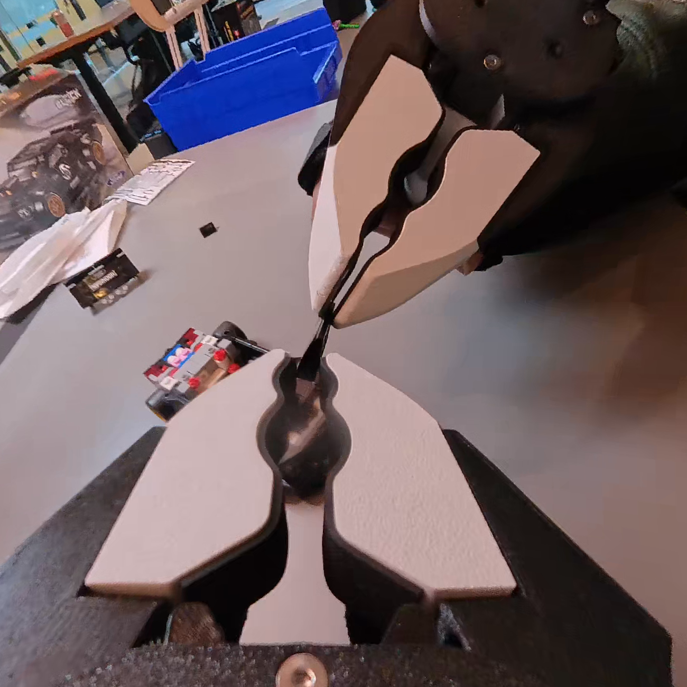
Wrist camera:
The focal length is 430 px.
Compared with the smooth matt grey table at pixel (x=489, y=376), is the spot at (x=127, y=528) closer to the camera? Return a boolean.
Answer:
True
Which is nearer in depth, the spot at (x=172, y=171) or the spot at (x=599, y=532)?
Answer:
The spot at (x=599, y=532).
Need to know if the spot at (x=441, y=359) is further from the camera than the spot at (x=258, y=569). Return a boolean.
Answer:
True
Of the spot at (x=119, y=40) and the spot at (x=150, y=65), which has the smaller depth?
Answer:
The spot at (x=119, y=40).
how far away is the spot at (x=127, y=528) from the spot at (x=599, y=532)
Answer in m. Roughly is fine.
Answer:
0.18m.
